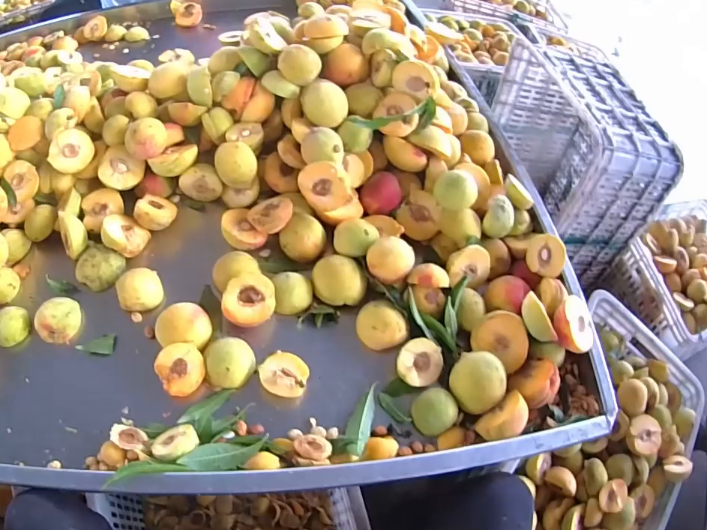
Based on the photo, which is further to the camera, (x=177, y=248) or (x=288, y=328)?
(x=177, y=248)

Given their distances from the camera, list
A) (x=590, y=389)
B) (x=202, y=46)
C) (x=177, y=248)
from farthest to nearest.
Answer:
1. (x=202, y=46)
2. (x=177, y=248)
3. (x=590, y=389)

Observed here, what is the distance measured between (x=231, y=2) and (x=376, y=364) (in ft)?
3.179

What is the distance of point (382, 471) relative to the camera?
411mm

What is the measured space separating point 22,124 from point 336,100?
0.471m

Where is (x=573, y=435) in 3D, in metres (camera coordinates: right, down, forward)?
(0.269, 0.183, 0.469)

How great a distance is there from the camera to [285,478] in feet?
1.300

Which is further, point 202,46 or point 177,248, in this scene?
point 202,46

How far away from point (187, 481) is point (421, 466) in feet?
0.745

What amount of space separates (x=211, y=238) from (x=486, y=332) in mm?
395

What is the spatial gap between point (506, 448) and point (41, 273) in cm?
67.5

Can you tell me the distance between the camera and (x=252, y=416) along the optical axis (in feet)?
1.553

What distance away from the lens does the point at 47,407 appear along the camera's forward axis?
433 millimetres

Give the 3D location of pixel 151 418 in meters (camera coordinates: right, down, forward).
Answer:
(-0.215, 0.170, 0.450)

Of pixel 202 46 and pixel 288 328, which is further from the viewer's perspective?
pixel 202 46

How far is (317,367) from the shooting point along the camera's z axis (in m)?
0.522

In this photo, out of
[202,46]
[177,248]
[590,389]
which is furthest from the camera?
[202,46]

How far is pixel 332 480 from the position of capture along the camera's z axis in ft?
1.313

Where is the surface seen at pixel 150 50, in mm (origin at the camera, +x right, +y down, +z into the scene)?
(-428, -503, 899)

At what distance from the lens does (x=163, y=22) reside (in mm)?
959

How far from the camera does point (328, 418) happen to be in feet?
1.583

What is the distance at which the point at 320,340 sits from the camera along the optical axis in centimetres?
54.7

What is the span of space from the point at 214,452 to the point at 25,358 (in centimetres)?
28.3
